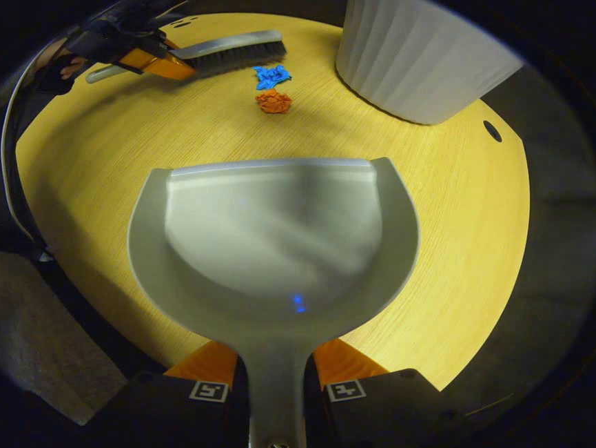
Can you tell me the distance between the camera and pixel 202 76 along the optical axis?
0.219 metres

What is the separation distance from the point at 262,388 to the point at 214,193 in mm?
166

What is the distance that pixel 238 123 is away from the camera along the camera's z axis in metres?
0.207

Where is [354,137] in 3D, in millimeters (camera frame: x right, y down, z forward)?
(62, -105, 214)

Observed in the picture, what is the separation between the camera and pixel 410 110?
0.648ft

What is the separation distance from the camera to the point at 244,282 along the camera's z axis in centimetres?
15.9

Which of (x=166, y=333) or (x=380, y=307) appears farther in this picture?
(x=166, y=333)

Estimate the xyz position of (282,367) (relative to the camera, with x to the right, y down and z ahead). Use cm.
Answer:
(-0.6, 8.0, 8.8)

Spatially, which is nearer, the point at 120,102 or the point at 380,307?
the point at 380,307

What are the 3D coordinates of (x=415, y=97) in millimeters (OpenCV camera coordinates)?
(130, -152, 174)

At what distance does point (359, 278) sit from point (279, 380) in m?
0.102

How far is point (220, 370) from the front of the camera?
0.080m

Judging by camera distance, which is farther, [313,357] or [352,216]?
[352,216]

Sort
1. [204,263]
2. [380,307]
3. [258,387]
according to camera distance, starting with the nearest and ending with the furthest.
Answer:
1. [258,387]
2. [380,307]
3. [204,263]

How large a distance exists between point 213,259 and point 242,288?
35 mm

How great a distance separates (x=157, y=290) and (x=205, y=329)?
44mm

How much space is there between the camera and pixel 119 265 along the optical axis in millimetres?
170

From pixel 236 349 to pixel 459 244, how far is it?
9.69 inches

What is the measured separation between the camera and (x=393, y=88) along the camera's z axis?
17.6 cm

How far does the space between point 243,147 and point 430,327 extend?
11.40 inches

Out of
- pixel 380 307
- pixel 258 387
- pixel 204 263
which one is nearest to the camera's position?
pixel 258 387

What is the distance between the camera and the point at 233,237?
0.556 ft

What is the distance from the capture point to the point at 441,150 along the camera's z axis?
22.3cm
